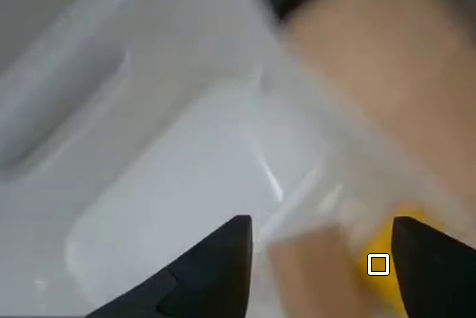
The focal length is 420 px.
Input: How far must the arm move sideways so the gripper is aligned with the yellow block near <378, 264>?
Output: Right by 24 mm.
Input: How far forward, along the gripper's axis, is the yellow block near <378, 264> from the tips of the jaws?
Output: 34 mm.
